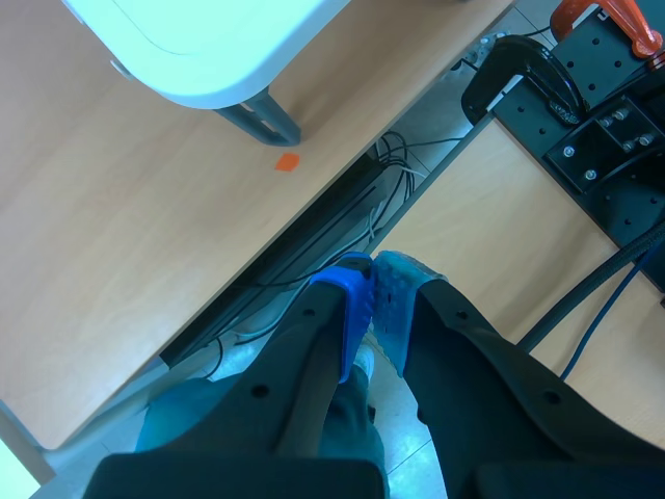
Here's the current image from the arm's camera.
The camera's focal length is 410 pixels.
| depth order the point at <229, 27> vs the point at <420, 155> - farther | the point at <420, 155> |
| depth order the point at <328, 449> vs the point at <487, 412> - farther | the point at <328, 449> |
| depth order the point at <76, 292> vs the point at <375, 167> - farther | the point at <375, 167> |
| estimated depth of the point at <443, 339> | 9.2 cm |
